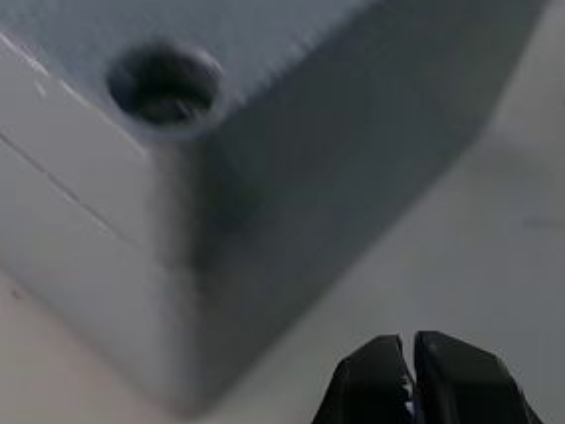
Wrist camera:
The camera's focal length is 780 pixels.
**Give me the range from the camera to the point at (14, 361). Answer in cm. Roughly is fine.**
10 cm.

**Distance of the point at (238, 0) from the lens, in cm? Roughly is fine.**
6 cm.

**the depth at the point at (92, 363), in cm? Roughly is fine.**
10 cm.

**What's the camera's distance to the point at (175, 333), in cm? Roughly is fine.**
8 cm.

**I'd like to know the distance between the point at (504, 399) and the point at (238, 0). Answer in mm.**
42 mm.

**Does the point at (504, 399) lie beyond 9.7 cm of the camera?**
Nope.

